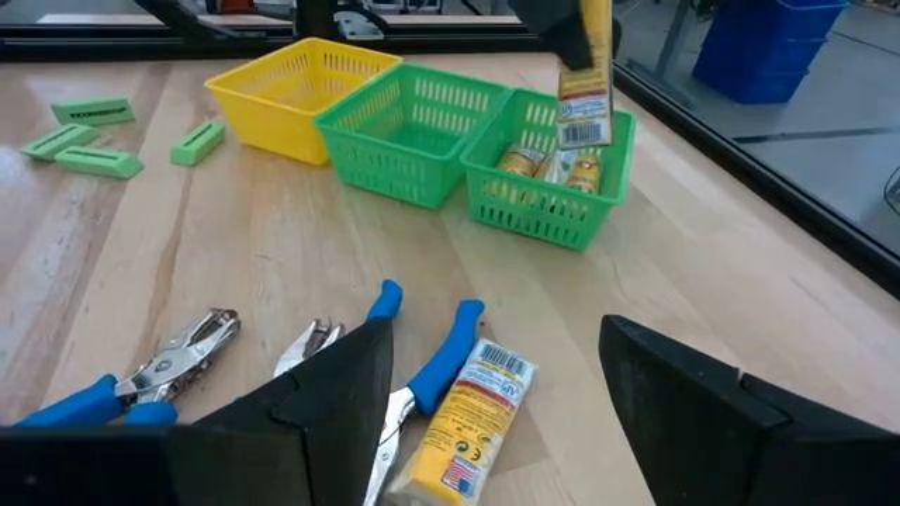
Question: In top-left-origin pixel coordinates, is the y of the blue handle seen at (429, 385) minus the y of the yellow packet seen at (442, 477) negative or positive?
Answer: Negative.

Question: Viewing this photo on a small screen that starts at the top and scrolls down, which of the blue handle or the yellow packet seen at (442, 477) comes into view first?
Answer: The blue handle.

